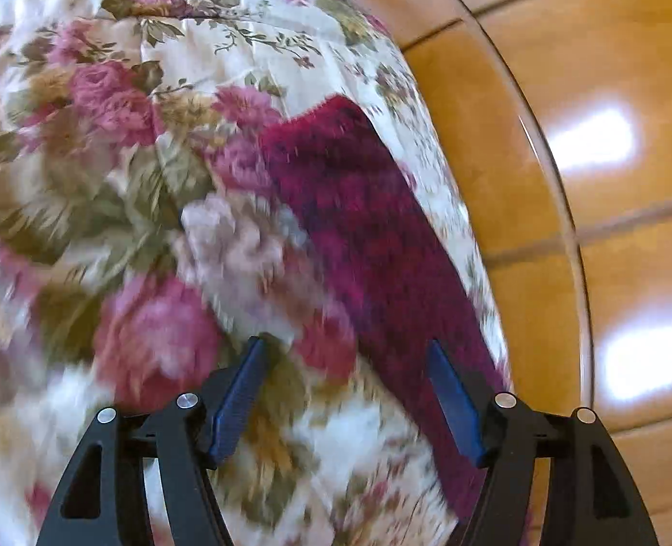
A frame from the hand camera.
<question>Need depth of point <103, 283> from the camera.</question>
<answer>9.0 cm, roughly.</answer>
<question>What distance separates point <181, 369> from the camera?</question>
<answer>Estimated at 10.6 cm.</answer>
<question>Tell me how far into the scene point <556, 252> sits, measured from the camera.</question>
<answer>Maybe 34.8 cm.</answer>
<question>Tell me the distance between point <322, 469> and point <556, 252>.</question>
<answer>Around 41.2 cm.</answer>
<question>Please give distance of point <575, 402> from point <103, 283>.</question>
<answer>Estimated: 61.8 cm.</answer>
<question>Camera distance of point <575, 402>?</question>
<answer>36.0 cm from the camera.</answer>
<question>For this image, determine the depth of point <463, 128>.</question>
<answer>38.5 cm, roughly.</answer>
